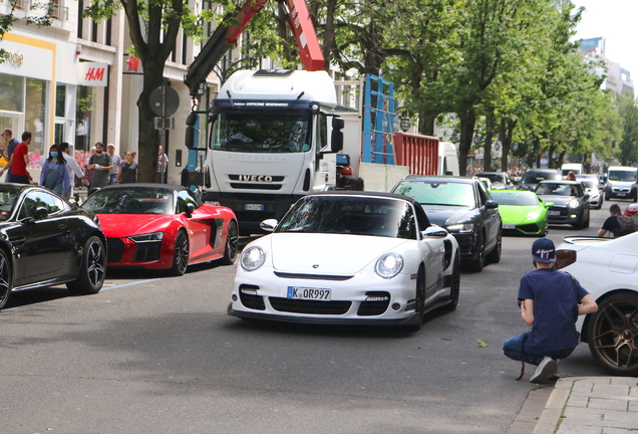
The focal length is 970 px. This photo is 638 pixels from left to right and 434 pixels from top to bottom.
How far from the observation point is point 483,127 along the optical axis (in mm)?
72062

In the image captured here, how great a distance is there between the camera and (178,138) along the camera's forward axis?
46125mm

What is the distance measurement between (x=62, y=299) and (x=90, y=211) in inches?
92.1

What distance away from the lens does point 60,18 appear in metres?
32.4

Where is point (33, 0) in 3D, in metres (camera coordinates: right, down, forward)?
(-8.80, -6.67, 30.05)

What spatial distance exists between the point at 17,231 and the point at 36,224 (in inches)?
17.1

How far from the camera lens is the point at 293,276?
30.1ft

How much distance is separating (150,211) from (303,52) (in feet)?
30.8

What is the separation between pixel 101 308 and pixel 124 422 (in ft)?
16.5

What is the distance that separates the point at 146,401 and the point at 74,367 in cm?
127

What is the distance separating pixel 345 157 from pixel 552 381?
15.3 meters

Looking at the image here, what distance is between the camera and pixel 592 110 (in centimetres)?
7306

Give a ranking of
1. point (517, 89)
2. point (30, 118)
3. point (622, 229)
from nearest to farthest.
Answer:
point (622, 229)
point (30, 118)
point (517, 89)

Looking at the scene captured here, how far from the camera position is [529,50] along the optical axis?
45375 millimetres

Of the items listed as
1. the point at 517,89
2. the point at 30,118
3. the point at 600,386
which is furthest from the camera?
the point at 517,89

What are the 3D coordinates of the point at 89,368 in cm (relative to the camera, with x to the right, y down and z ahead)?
(-174, 114, 738)

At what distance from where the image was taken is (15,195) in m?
10.8

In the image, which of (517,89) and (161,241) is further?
(517,89)

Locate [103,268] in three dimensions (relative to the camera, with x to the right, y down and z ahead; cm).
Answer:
(-268, 64, 1212)

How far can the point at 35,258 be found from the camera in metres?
10.6

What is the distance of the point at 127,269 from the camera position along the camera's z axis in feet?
48.0

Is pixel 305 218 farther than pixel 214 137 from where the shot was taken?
No
